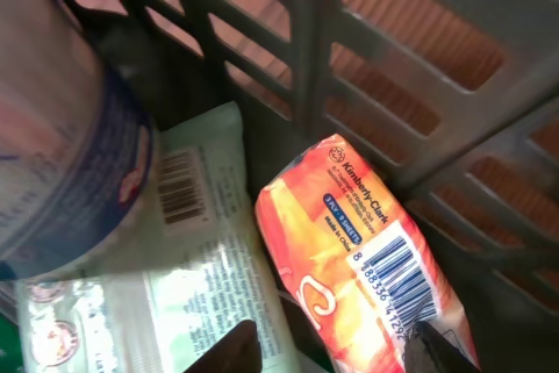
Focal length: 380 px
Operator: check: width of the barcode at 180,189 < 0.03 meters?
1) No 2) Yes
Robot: 2) Yes
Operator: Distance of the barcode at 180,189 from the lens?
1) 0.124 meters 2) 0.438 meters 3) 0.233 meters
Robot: 1) 0.124 meters
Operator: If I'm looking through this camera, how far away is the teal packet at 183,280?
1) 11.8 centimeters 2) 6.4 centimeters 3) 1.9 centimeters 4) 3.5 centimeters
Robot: 1) 11.8 centimeters
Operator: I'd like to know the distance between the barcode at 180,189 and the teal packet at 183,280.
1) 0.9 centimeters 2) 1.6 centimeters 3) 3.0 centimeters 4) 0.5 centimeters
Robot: 3) 3.0 centimeters
